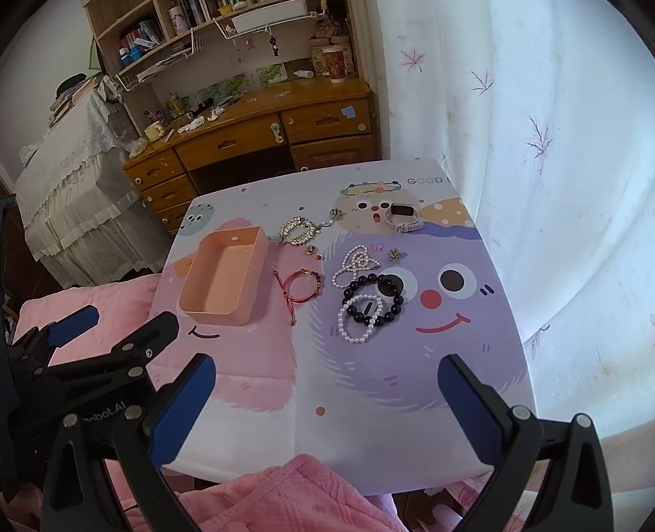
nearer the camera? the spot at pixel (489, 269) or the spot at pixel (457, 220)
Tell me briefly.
That would be the spot at pixel (489, 269).
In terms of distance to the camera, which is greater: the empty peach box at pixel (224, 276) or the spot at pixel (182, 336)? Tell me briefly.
Looks like the empty peach box at pixel (224, 276).
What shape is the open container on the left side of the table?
It is rectangular with rounded corners.
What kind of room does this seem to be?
A bedroom with a desk
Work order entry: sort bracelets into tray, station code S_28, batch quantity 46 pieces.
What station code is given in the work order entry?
The station code is S_28.
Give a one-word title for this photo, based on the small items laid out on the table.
Jewelry
